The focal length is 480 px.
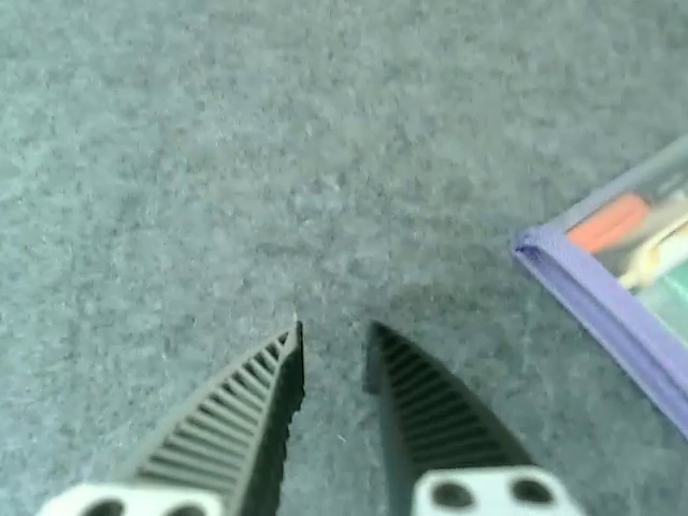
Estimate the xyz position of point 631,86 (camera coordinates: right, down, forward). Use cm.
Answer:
(15.1, -8.9, 25.4)

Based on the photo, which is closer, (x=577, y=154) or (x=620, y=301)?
(x=620, y=301)

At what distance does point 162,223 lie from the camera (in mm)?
219

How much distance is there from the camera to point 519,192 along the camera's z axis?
0.744 feet

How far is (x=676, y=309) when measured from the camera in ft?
0.602

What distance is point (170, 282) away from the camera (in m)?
0.208

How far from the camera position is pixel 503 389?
19.0cm

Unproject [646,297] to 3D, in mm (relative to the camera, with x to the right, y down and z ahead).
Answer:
(115, 15, 185)

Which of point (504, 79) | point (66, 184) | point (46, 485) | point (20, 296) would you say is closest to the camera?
point (46, 485)

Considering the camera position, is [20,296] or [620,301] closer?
[620,301]

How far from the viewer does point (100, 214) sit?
22.1 cm

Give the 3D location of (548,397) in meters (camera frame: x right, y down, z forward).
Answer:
(0.080, 0.054, 0.189)

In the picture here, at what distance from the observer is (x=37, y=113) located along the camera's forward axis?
24.5 cm

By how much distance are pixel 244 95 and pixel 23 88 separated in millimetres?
115

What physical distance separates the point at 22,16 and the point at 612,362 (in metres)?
0.350

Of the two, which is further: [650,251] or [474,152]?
[474,152]

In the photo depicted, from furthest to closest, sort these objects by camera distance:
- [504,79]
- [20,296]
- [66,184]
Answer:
1. [504,79]
2. [66,184]
3. [20,296]

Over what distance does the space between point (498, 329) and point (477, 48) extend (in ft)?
0.514

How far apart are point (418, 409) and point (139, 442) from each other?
129 mm

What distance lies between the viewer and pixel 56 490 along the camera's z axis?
17.5cm

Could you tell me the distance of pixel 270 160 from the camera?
0.234 metres

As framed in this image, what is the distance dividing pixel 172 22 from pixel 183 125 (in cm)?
7.3

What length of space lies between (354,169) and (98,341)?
0.134 metres
